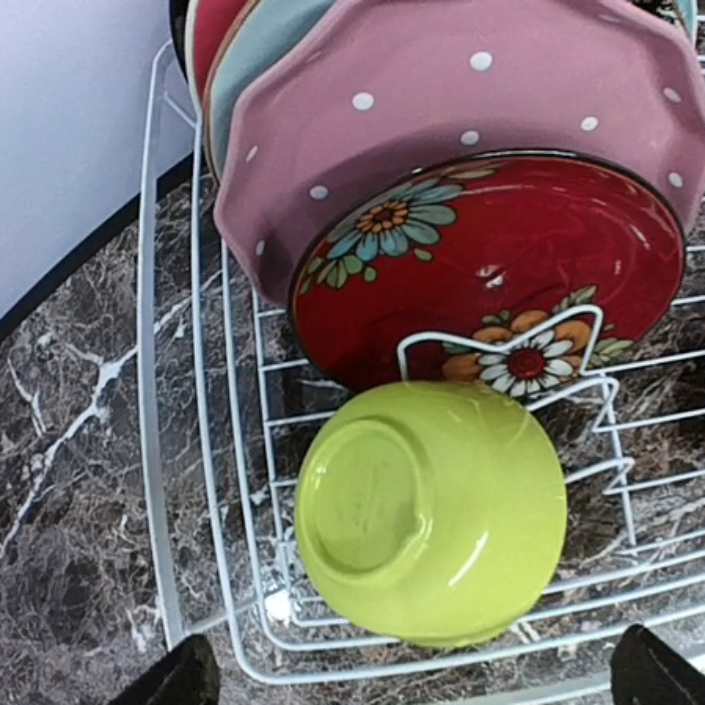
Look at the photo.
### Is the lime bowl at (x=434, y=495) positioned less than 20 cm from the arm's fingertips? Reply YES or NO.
YES.

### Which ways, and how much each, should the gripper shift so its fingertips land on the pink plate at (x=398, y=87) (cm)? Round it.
Left: 1 cm, up: 11 cm and forward: 12 cm.

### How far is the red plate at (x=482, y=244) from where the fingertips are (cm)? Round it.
~14 cm.

